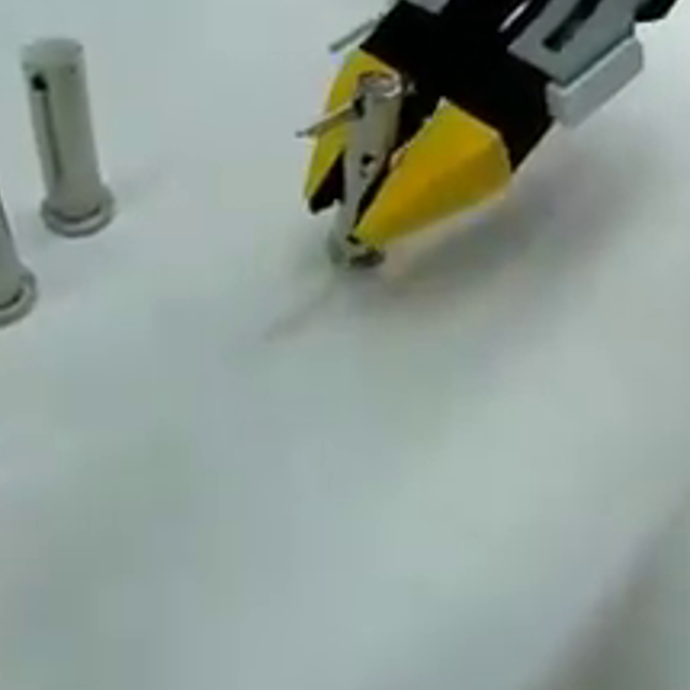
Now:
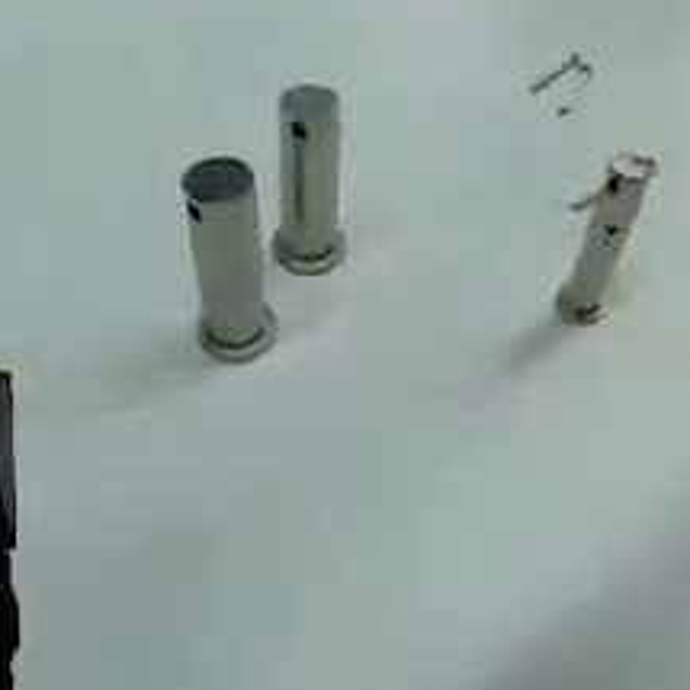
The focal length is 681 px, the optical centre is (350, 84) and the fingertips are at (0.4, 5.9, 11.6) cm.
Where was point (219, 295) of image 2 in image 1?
out of view
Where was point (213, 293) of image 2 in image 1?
out of view
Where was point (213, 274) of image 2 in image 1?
out of view
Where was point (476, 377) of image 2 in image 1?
[241, 328]
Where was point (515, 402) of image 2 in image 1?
[291, 356]
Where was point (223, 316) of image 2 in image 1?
out of view
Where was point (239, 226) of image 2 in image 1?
out of view
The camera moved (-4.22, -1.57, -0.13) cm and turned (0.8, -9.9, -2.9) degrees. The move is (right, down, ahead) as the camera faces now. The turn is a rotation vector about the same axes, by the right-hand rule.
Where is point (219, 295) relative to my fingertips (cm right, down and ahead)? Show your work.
Same point in image 1: out of view, so can't triangulate
Depth by eye ≈ 18.6 cm
Right of the camera ≈ -3.7 cm
Down from the camera ≈ 6.0 cm
From the fingertips = (right, down, depth) - fingertips = (-3.7, 6.0, 18.6) - (0.4, 5.9, 11.6) = (-4.1, 0.1, 7.0) cm
Between the fingers? no
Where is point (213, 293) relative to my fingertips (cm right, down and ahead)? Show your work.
Same point in image 1: out of view, so can't triangulate
Depth by eye ≈ 18.5 cm
Right of the camera ≈ -3.9 cm
Down from the camera ≈ 6.0 cm
From the fingertips = (right, down, depth) - fingertips = (-3.9, 6.0, 18.5) - (0.4, 5.9, 11.6) = (-4.3, 0.1, 6.9) cm
Between the fingers? no
